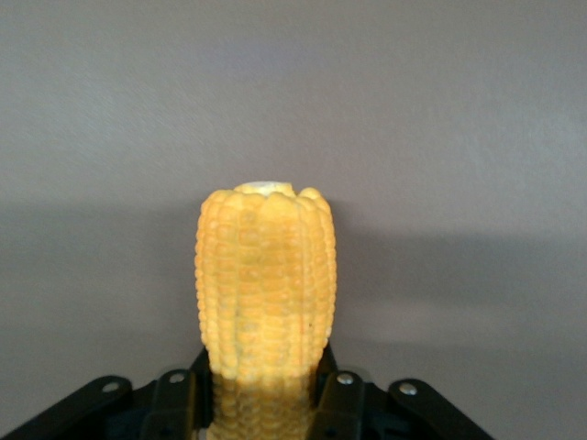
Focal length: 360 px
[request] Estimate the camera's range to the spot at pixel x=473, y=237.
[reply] Approximately 6.2 inches
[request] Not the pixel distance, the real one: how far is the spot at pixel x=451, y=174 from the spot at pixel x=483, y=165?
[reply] Approximately 0.6 inches
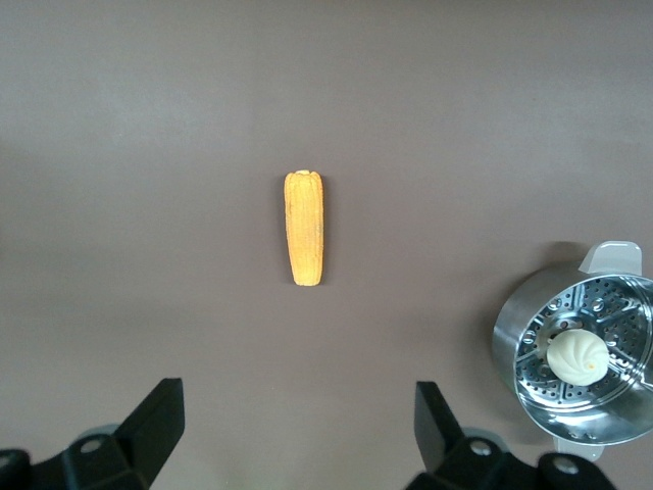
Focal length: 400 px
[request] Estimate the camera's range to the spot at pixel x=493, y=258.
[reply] Approximately 22.1 inches
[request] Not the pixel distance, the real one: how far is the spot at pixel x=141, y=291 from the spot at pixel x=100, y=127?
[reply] Approximately 9.4 inches
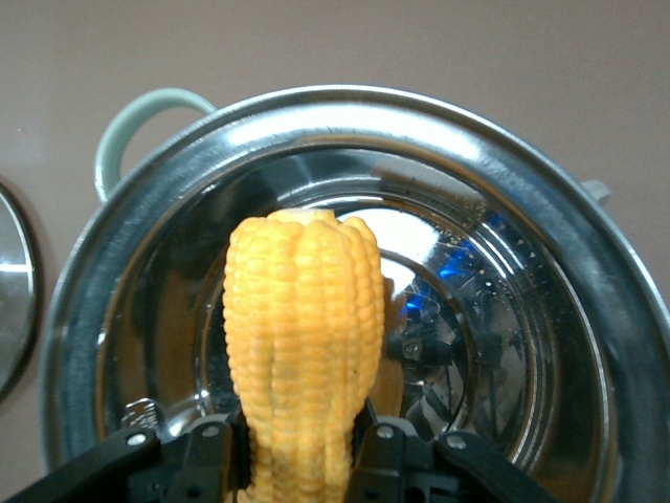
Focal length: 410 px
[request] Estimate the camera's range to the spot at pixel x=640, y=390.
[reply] Approximately 5.0 inches
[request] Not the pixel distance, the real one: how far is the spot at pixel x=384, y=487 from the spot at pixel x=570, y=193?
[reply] Approximately 4.0 inches
